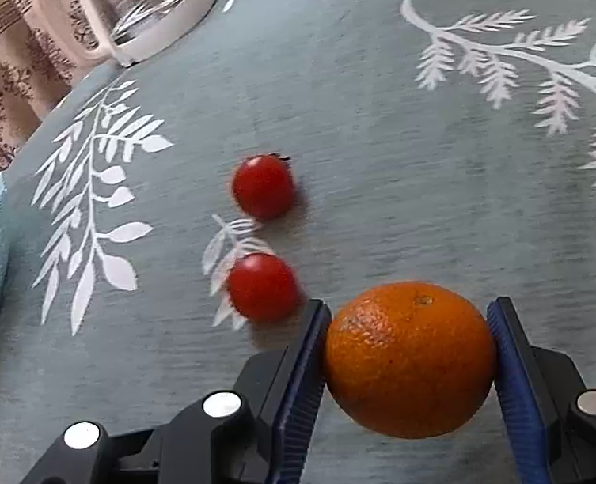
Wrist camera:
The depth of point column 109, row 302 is 255 millimetres.
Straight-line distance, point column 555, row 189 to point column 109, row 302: 227 millimetres.
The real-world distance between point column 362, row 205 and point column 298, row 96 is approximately 114 millimetres.
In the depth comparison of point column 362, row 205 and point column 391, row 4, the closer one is point column 362, row 205.
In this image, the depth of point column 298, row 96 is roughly 288 millimetres.
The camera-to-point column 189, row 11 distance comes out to 502 millimetres.
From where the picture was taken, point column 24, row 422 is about 229 millimetres away.
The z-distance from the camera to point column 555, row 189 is 159 millimetres.
